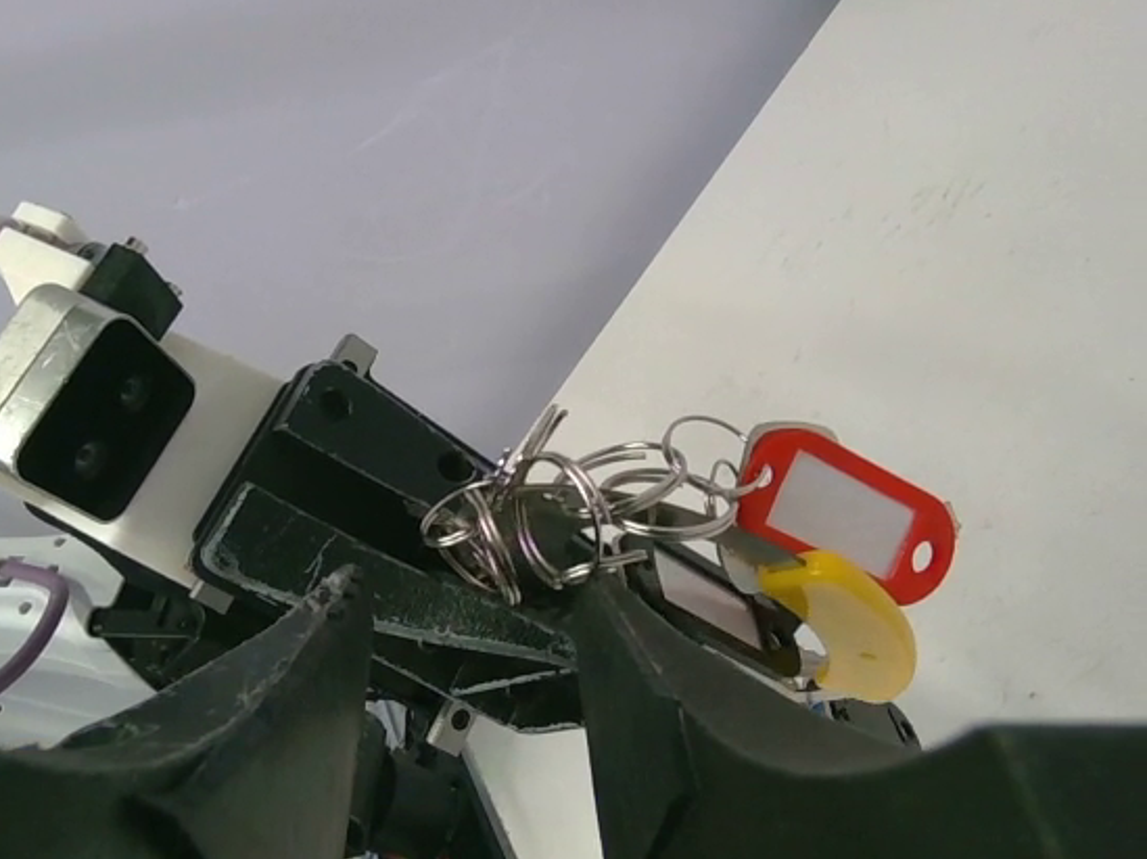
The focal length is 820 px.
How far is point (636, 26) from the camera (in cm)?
70.9
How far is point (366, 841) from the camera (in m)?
0.510
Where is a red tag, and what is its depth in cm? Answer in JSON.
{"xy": [834, 502], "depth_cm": 14.1}
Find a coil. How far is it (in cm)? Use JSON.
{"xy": [481, 525], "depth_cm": 18.2}
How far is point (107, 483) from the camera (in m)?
0.190
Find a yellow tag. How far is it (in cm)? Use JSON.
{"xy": [865, 634], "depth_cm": 15.1}
